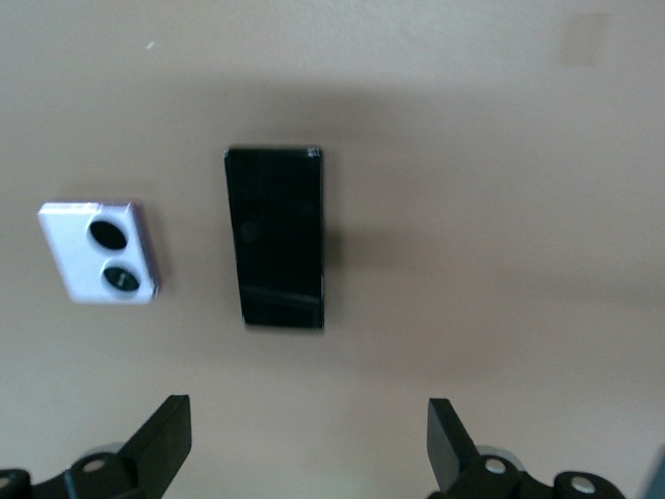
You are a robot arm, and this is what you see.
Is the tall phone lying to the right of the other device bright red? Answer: No, the tall phone is black.
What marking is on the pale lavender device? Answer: Two black circles
What's the range from the camera to the long black phone located at (x=275, y=238)? Answer in a sentence. Answer: The range from the camera to the long black phone located at (x=275, y=238) is 0.317 metres.
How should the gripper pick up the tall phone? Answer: Grip it gently by its long side edges and avoid pressing on the glossy face.
Tell me the distance from the viewpoint to the spot at (x=57, y=177). Tell me briefly. Answer: The scene depth at the spot at (x=57, y=177) is 0.312 metres.
